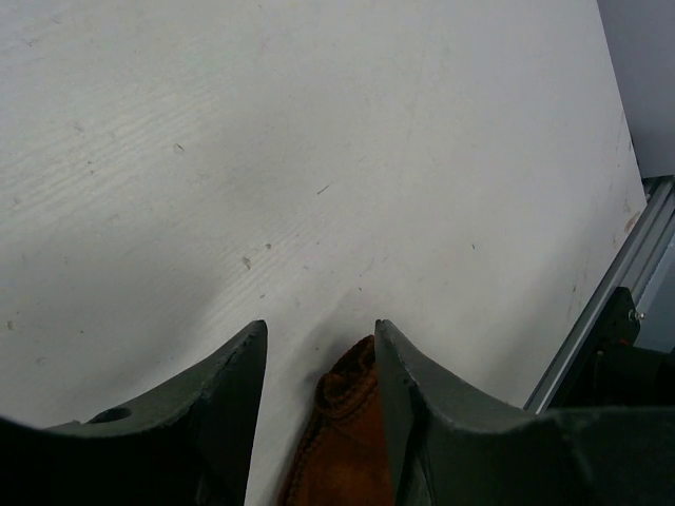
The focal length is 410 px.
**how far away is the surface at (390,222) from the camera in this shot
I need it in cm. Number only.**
27.2

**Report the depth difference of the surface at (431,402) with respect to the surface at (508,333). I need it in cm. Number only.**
-27.8

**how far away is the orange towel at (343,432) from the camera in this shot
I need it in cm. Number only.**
23.4

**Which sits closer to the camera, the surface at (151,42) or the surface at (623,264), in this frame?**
surface at (151,42)

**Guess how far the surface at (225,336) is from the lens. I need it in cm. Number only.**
21.1

